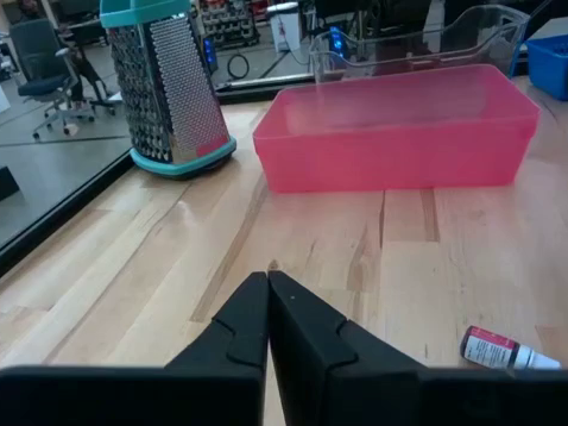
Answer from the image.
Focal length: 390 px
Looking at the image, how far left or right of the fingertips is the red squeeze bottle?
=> 5.0 in right
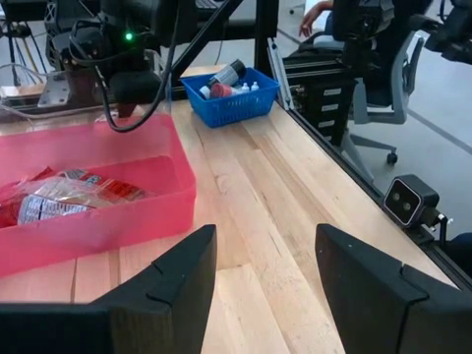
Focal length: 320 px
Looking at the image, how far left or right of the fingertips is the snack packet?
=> 8.2 in left
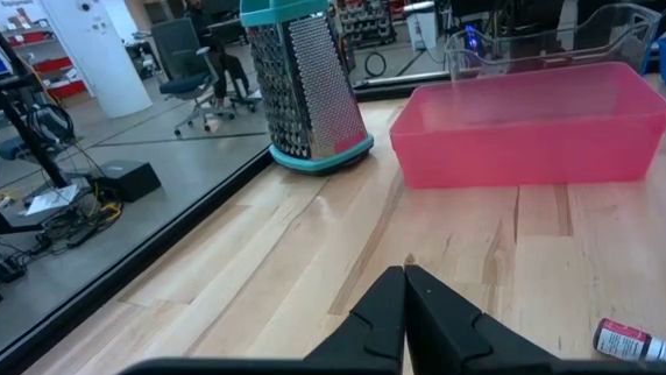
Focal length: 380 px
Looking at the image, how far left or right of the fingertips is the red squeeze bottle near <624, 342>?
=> 5.0 in right
